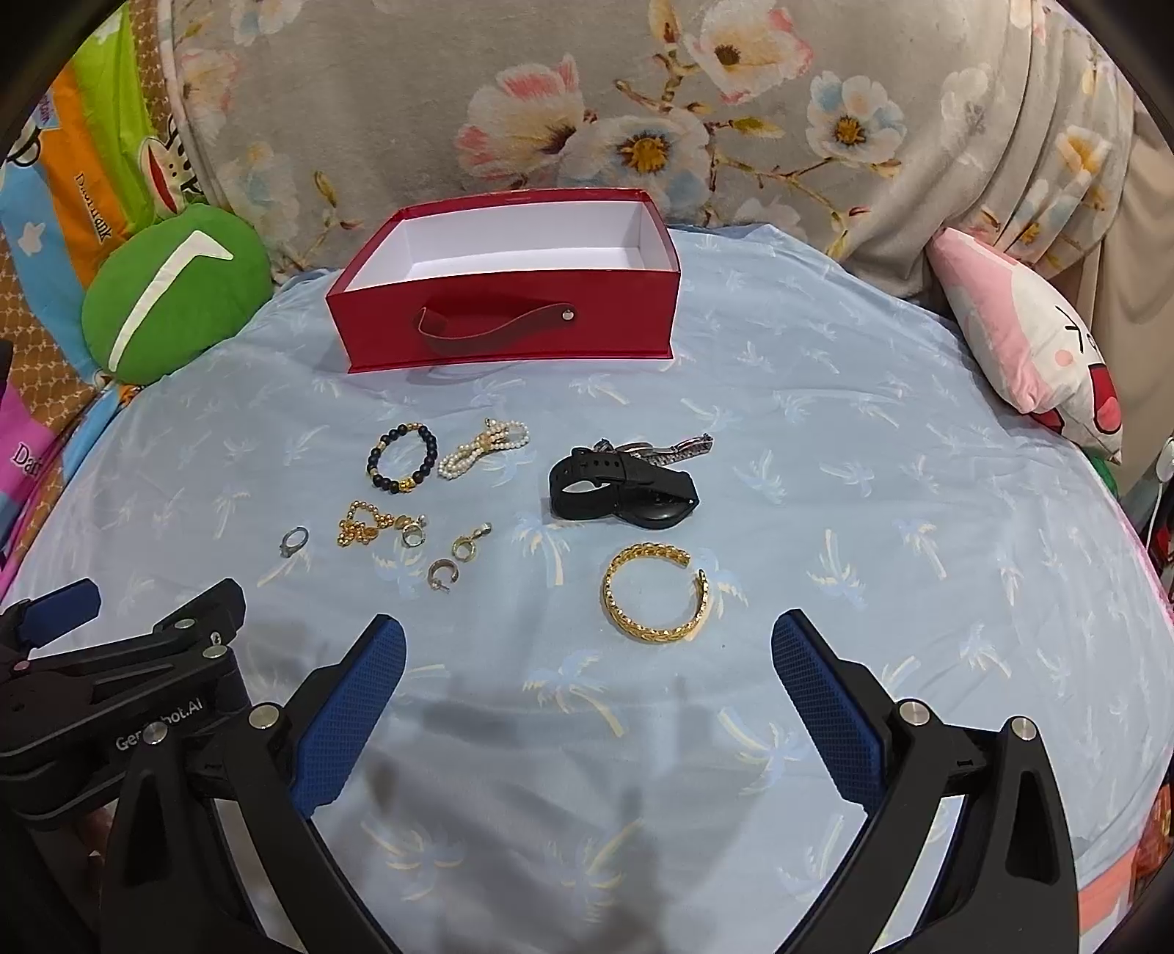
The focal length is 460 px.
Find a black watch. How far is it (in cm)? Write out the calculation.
Position in the image: (624, 485)
Edge pixels: (549, 480), (697, 498)
Apparent size = √((697 − 549)² + (498 − 480)²) = 149 px
Actual size ≈ 9.2 cm
Distance from the camera = focal length × actual size ÷ apparent size = 460 × 9.2 ÷ 149 = 28.4 cm
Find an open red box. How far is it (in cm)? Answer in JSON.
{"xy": [507, 335], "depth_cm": 36.7}
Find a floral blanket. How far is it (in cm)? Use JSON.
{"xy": [661, 111], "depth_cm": 43.8}
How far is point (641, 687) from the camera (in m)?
0.21
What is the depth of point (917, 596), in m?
0.24
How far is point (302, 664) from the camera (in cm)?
20.4
